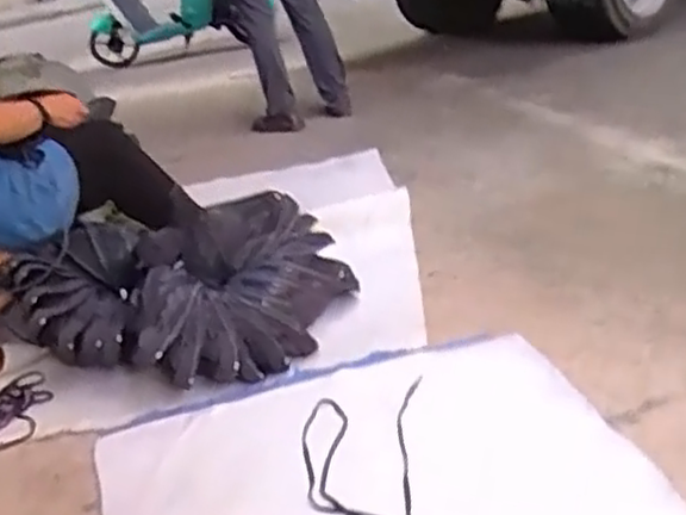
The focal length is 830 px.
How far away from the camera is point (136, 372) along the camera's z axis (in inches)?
65.19

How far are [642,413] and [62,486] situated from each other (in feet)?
3.071

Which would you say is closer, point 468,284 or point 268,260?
point 268,260

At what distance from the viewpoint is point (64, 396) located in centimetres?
164.8

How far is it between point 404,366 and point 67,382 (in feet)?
2.244

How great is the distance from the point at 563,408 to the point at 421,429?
0.234 m

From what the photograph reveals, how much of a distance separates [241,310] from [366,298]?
285 millimetres

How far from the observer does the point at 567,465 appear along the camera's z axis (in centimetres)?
117.1

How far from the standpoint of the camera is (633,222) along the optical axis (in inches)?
78.37

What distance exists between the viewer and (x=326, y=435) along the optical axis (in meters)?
1.373

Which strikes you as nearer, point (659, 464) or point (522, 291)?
point (659, 464)

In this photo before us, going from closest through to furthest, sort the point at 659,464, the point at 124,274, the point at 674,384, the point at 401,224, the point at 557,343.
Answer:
the point at 659,464 → the point at 674,384 → the point at 557,343 → the point at 124,274 → the point at 401,224

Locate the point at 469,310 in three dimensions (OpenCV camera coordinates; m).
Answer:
(0.267, 0.112, 1.731)

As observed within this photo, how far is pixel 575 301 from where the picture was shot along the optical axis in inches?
67.01

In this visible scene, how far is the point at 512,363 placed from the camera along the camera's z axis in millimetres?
1465

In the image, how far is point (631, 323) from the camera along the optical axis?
1.558 m

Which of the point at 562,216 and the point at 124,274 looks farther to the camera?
the point at 562,216

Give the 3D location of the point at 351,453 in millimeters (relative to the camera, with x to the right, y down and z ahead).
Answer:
(15, 310, 1314)

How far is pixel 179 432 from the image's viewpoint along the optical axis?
148.8 centimetres

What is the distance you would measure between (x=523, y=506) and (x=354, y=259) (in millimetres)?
859

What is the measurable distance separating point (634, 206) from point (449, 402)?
980 millimetres

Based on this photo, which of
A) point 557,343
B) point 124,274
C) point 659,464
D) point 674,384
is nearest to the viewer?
point 659,464

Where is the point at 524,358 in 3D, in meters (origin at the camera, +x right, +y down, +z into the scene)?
(0.327, 0.182, 1.474)
